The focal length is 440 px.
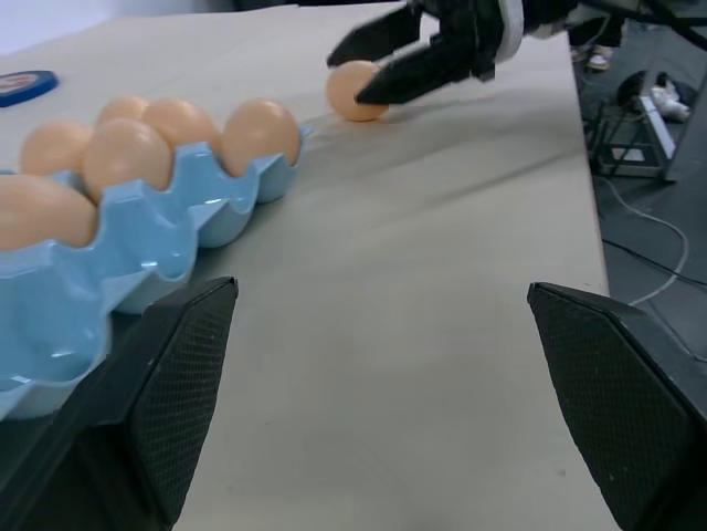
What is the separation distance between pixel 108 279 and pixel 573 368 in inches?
6.35

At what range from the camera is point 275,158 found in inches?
9.37

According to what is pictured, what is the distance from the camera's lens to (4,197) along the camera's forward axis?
18.0 cm

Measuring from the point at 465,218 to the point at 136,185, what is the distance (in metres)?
0.161

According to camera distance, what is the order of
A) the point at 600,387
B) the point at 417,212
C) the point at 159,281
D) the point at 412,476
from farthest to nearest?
the point at 417,212
the point at 159,281
the point at 412,476
the point at 600,387

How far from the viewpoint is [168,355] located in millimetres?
66

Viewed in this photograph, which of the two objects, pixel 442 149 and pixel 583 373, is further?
pixel 442 149

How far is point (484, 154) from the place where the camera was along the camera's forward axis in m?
0.278

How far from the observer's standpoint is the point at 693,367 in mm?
64

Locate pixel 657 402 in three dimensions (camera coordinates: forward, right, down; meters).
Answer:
(0.062, 0.044, 0.020)

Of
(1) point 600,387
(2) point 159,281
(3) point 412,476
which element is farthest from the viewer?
(2) point 159,281

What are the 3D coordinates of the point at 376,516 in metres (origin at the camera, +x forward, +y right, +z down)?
(0.115, 0.006, 0.067)

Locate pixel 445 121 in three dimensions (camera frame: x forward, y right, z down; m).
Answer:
(0.324, 0.069, -0.109)

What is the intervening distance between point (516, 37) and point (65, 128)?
0.275 metres

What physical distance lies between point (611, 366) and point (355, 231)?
16.7 centimetres

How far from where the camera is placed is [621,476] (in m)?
0.069

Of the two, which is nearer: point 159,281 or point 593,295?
point 593,295

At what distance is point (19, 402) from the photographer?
13.2cm

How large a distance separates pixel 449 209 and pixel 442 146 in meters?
0.075

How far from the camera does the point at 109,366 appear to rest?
0.065 m

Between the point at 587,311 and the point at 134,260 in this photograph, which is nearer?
the point at 587,311

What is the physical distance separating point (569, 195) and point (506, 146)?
0.208ft

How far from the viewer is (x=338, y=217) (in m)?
0.243
